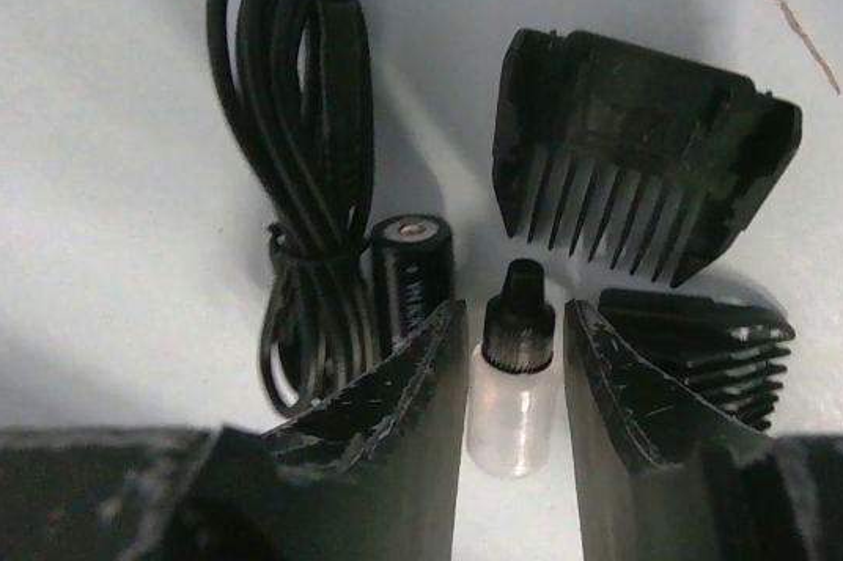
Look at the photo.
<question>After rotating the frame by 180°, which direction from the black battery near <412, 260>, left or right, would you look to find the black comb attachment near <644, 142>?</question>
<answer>Left</answer>
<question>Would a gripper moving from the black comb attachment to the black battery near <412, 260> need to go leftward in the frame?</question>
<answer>Yes</answer>
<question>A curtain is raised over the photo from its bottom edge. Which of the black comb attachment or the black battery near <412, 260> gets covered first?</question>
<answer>The black battery</answer>
